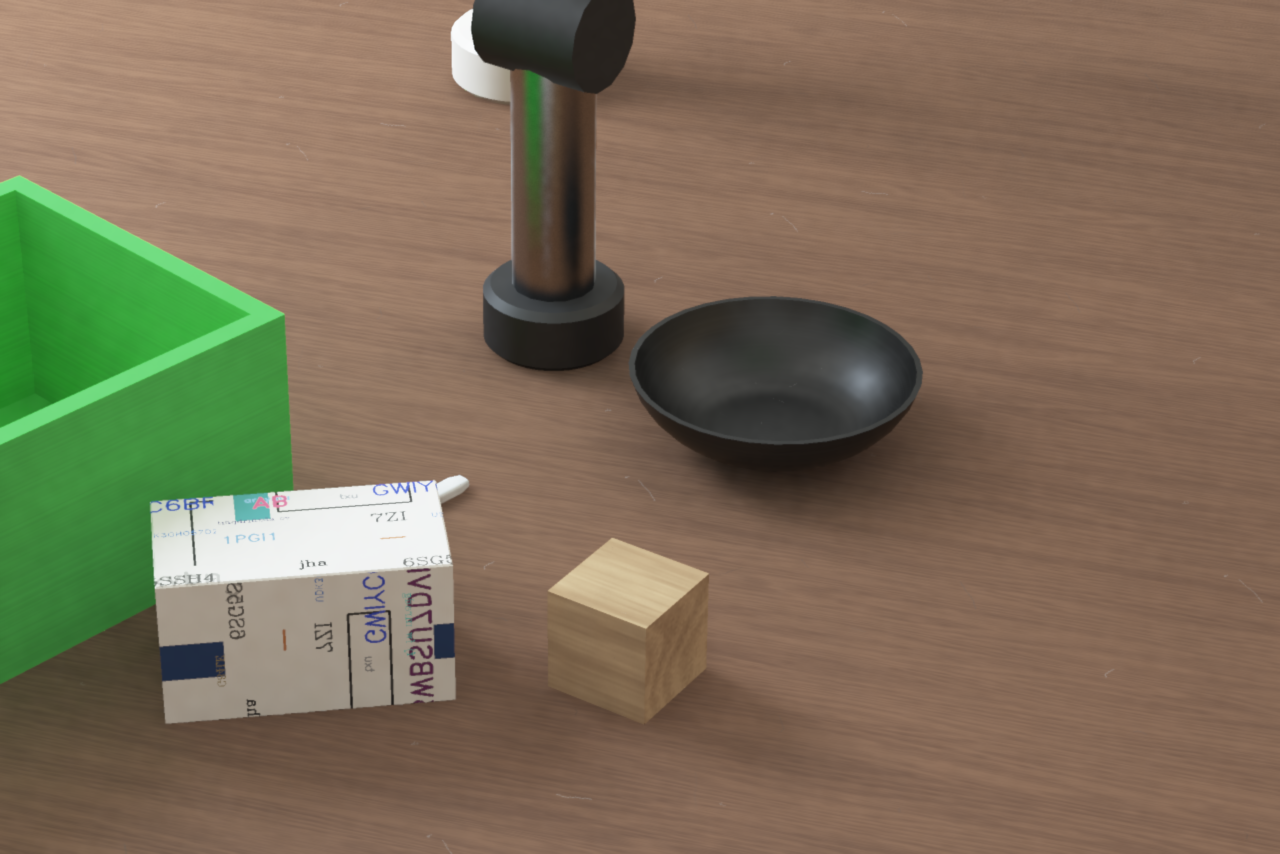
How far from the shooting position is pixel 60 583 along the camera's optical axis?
143.7cm

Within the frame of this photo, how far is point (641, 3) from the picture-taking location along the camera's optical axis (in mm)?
2082

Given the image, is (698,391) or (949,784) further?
(698,391)

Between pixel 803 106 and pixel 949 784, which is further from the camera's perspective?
pixel 803 106

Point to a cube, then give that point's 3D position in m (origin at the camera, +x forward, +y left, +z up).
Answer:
[627, 630], at (1.393, 0.005, -0.088)

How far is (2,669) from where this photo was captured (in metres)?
1.430

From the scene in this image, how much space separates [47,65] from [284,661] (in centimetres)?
70.6

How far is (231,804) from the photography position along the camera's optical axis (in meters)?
1.361

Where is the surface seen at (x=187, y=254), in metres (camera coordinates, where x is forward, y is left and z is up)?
(1.780, 0.252, 0.096)

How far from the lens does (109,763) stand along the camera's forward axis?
138.4cm

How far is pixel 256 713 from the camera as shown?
1.412 metres

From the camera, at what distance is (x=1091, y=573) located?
1.520 metres

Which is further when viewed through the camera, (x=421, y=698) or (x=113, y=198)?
(x=113, y=198)

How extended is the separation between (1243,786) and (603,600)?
0.288 metres

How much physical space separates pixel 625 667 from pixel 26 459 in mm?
276

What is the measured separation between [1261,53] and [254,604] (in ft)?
2.986

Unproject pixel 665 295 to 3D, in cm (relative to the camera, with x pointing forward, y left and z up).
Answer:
(174.7, -1.4, 7.2)

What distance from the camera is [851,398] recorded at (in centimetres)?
164.0
